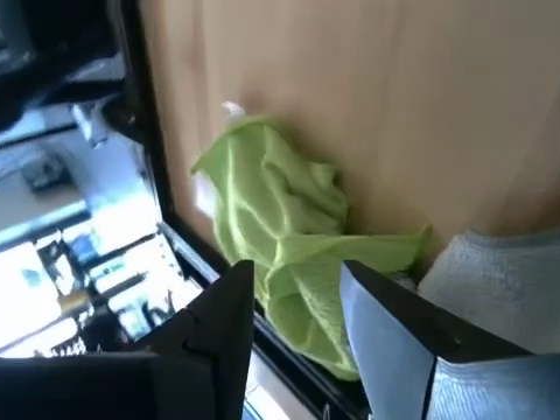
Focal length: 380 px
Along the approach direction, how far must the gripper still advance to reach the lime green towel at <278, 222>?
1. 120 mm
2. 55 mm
1
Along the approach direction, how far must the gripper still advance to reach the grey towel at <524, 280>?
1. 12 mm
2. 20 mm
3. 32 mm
3
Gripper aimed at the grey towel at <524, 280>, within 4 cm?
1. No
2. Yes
1
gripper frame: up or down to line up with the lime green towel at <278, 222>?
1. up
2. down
2
